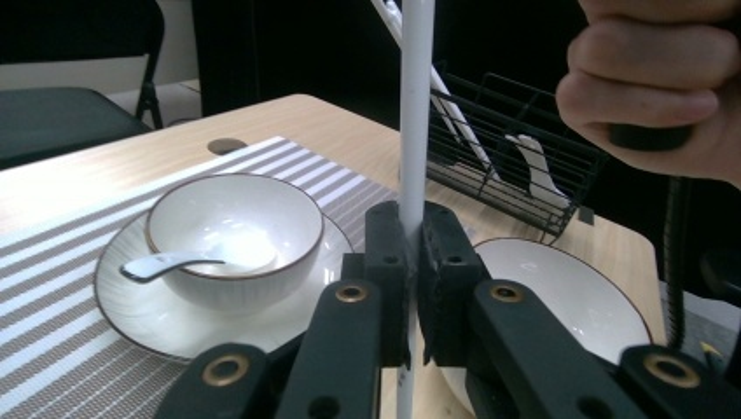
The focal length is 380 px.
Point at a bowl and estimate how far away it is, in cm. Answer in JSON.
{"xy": [243, 219], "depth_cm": 30.2}
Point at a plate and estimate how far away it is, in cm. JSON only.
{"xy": [173, 327], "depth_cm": 25.3}
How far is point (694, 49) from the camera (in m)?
0.113
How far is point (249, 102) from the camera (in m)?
1.561
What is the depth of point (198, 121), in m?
0.523
